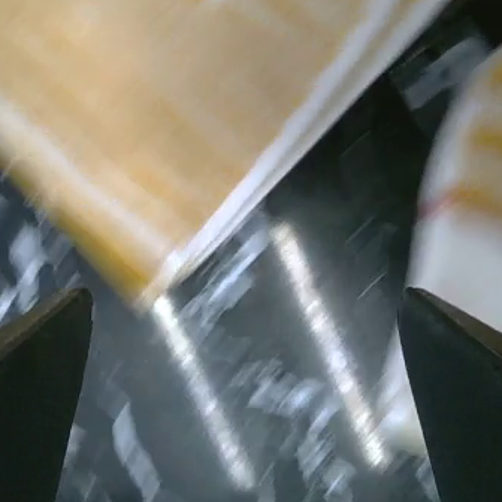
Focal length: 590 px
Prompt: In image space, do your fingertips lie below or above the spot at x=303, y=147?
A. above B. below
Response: B

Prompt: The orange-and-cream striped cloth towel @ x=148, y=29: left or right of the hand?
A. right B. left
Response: B

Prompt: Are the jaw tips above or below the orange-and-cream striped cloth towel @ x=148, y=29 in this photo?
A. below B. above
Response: A

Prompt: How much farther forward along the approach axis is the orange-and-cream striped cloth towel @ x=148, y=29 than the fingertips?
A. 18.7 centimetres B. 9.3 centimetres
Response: B

